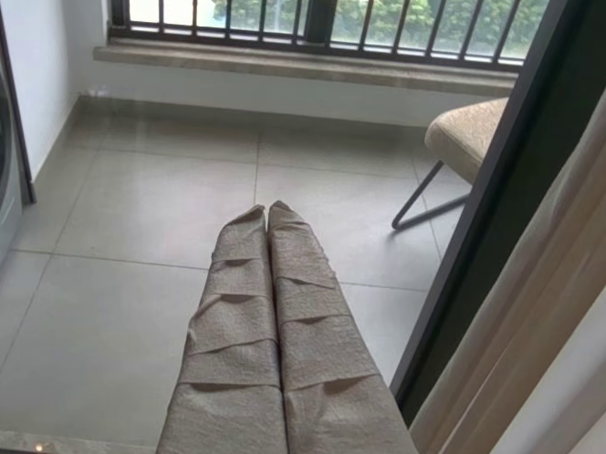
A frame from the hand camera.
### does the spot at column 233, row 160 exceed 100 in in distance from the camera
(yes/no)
no

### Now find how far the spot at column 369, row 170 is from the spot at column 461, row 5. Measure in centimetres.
approx. 65.0 cm

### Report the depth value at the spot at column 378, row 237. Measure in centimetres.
approx. 188.1 cm

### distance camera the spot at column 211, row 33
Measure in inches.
approx. 85.3 in

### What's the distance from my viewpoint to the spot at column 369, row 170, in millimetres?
approx. 2131 mm

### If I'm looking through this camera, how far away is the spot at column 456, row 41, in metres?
approx. 2.251 m

